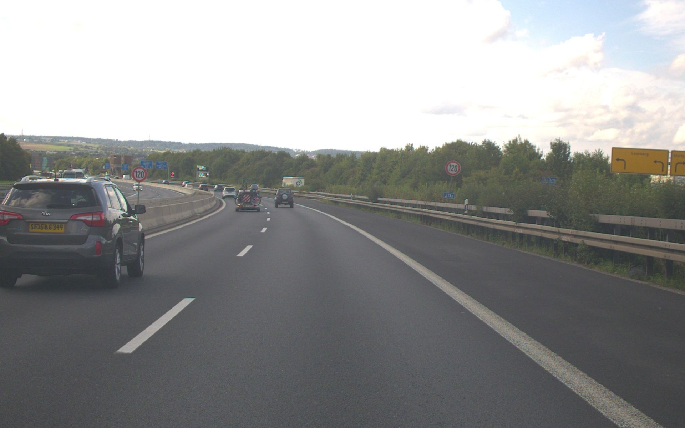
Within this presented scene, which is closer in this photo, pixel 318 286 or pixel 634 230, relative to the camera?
pixel 318 286

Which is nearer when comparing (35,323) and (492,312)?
(35,323)

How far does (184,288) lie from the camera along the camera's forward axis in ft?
63.3

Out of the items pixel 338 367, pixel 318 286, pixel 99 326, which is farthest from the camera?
pixel 318 286

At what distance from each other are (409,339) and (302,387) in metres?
3.44

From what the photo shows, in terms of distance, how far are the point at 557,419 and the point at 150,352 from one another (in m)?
4.65

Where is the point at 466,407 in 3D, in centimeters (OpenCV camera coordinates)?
(91, 142, 883)

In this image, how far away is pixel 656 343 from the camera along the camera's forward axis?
1289 centimetres

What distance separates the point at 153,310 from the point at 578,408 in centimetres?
805

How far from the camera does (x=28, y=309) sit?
15.8 m

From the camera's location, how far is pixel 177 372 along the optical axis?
33.7 ft

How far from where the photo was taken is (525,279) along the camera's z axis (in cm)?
2236

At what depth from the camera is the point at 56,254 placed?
16510 millimetres

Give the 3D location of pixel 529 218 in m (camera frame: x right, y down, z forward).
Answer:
(5.79, 0.28, 37.33)

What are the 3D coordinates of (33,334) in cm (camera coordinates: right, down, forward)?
(-334, 134, 1329)

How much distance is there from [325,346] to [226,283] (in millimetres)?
8443

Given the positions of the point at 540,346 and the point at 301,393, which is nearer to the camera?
the point at 301,393

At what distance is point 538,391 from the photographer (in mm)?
9531

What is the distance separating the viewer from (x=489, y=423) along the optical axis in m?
8.24

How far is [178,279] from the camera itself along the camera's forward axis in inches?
833

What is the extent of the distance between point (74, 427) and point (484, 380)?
3746 mm

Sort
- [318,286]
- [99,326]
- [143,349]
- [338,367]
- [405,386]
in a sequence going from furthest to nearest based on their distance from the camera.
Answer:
[318,286]
[99,326]
[143,349]
[338,367]
[405,386]

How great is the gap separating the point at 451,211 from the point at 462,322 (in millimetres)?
42905
